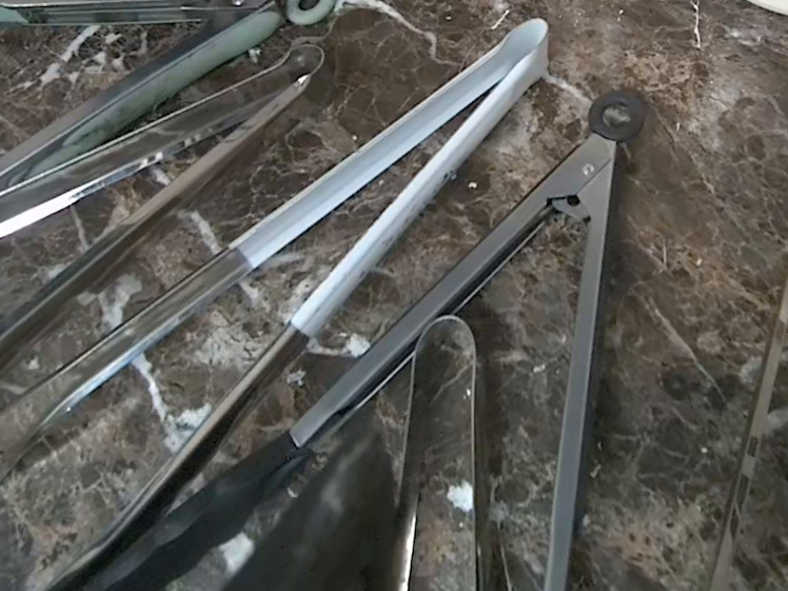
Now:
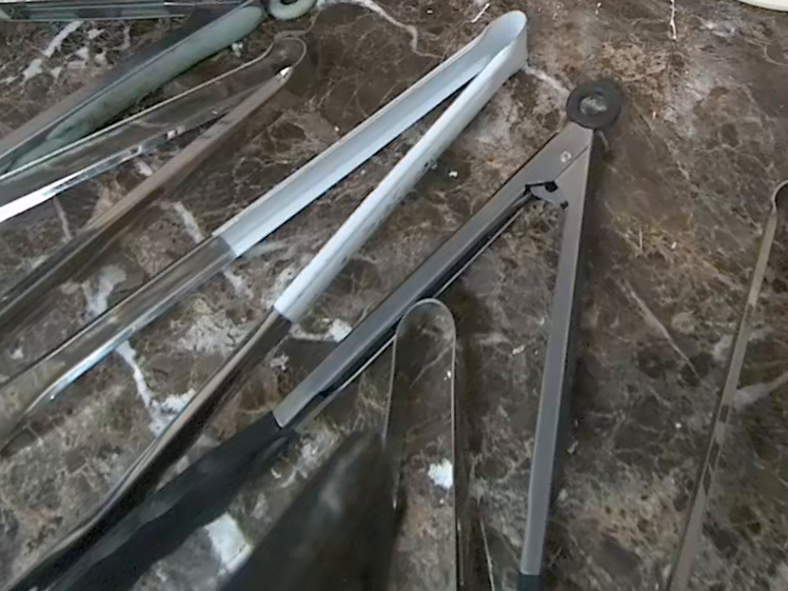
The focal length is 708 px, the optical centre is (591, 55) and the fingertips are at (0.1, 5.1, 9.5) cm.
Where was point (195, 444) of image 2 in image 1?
[211, 461]
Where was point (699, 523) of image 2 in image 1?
[728, 555]
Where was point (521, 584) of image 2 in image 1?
out of view
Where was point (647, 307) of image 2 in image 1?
[671, 325]
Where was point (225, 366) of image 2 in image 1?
[242, 381]
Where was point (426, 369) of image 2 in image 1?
[445, 387]
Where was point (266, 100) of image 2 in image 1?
[283, 108]
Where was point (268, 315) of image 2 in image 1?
[285, 329]
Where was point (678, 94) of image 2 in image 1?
[703, 104]
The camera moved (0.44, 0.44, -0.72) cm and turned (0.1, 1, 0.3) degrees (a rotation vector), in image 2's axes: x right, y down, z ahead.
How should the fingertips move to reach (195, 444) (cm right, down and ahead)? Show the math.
In image 1: (211, 461)
Lens distortion: small
With the camera's turn undone = (211, 461) rotated by (-0.1, -1, -0.3) degrees = (197, 469)
Disparity in y = 469 - 444 = 25 px
Pixels from centre = 469 - 55 = 414 px
Depth = (focal length * move down - pixels from centre * move ahead) / disparity = (708 * 0.44 - 414 * (-0.72)) / 25 = (311.52 - (-298.08)) / 25 = 609.6 / 25 = 24.4 cm
Right of the camera: about -13.7 cm
Down from the camera: about 12.5 cm
Offset = (right, down, depth) - fingertips = (-13.7, 12.5, 24.4) - (0.1, 5.1, 9.5) = (-13.8, 7.4, 14.9) cm
If I closed now, would that point be between the fingertips? no
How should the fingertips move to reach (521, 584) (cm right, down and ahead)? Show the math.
In image 1: out of view, so can't triangulate
Estimated depth: about 21.5 cm
Right of the camera: about -2.1 cm
Down from the camera: about 15.0 cm
Offset = (right, down, depth) - fingertips = (-2.1, 15.0, 21.5) - (0.1, 5.1, 9.5) = (-2.2, 9.9, 12.0) cm
If I closed now, would that point be between the fingertips? no
